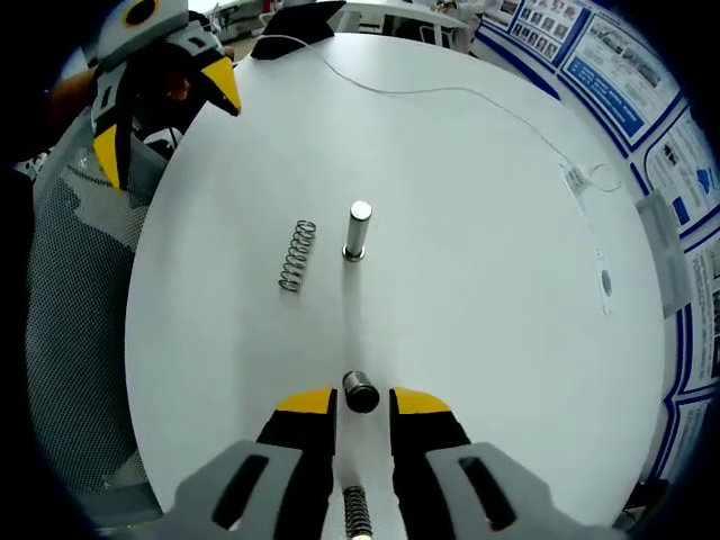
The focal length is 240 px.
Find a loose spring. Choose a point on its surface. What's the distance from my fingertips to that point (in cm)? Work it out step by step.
Where the fingertips would meet: pixel (371, 387), depth ≈ 12.5 cm
Loose spring: pixel (295, 254), depth ≈ 16.9 cm
Forward = object depth - fingertip depth = 16.9 - 12.5 = 4.4 cm
Right of the fingertips ≈ -5.5 cm
Down from the fingertips ≈ -7.9 cm
Straight-line distance = sqrt(forward^2 + right^2 + down^2) = sqrt(4.4^2 + (-5.5)^2 + (-7.9)^2) = 10.6 cm
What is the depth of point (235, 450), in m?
0.044
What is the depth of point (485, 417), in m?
0.151
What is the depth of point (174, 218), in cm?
17.2
